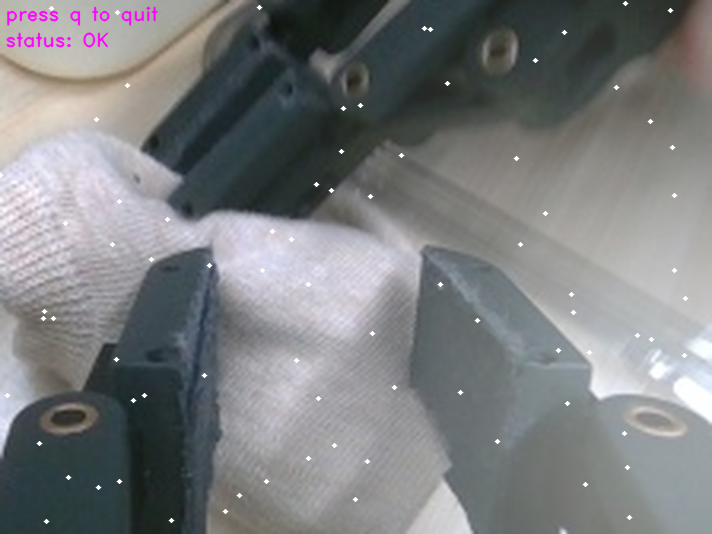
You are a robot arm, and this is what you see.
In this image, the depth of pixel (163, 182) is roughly 11.3 cm.
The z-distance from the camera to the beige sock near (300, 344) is 9.0 cm.
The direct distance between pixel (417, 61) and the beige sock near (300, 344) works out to 4.4 cm.
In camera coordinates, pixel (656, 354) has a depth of 15.6 cm.
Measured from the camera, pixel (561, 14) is 9.0 cm away.
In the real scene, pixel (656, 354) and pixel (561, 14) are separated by 9.1 cm, point to point.
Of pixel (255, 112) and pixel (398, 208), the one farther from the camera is pixel (398, 208).
